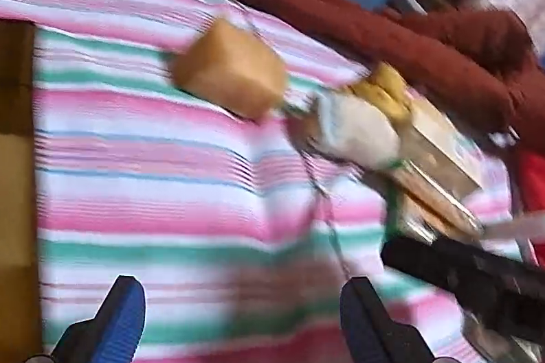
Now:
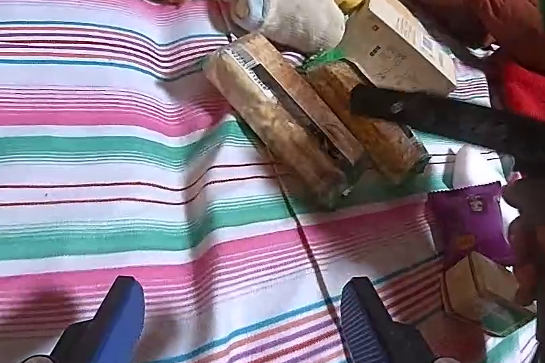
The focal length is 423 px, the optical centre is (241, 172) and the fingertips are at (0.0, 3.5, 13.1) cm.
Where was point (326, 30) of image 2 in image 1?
[384, 152]
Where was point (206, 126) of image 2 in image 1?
[294, 236]
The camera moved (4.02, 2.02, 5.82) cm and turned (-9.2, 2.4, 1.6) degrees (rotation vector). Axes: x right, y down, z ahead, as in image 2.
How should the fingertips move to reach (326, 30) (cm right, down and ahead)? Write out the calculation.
In image 1: (384, 152)
Lens distortion: too large to triangulate
Depth ≈ 26.4 cm
Right of the camera ≈ 5.6 cm
Down from the camera ≈ -9.4 cm
From the fingertips = (right, down, depth) − fingertips = (5.6, -9.4, 26.4) − (0.0, 3.5, 13.1) = (5.6, -12.9, 13.3) cm
Between the fingers? no
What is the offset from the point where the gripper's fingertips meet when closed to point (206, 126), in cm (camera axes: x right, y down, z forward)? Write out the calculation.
In image 1: (294, 236)
Lens distortion: small
Corrected for the turn = (294, 236) rotated by (9.2, -2.4, -1.6) degrees = (276, 166)
Parallax in x = 276 − 206 = 70 px
Pixels from centre = 276 − 241 = 35 px
Depth = (focal length × move right − pixels from centre × move ahead) ÷ parallax = (423 × 4.02 − 35 × 5.82) ÷ 70 = (1700.46 − 203.7) ÷ 70 = 1496.76 ÷ 70 = 21.4 cm
Right of the camera = (x − centre x) × depth ÷ focal length = (206 − 241) × 21.4 ÷ 423 = -1.8 cm
Down from the camera = (y − centre y) × depth ÷ focal length = (126 − 172) × 21.4 ÷ 423 = -2.3 cm
From the fingertips = (right, down, depth) − fingertips = (-1.8, -2.3, 21.4) − (0.0, 3.5, 13.1) = (-1.8, -5.8, 8.3) cm
Between the fingers? no
